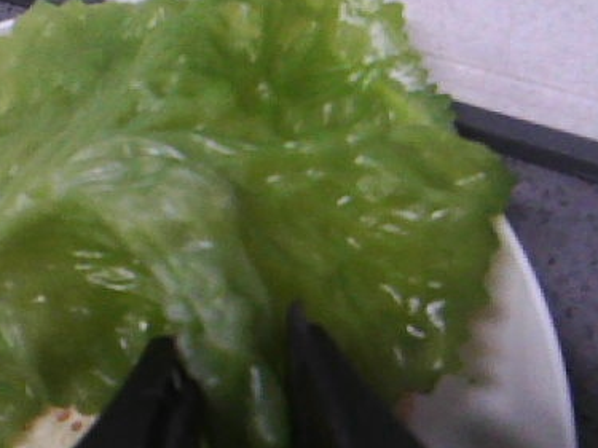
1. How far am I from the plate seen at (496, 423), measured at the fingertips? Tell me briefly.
Around 5 centimeters to the plate.
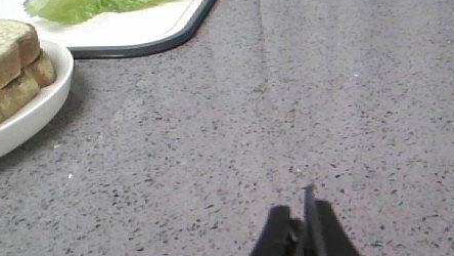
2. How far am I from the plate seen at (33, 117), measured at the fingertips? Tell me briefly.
Around 22 centimeters to the plate seen at (33, 117).
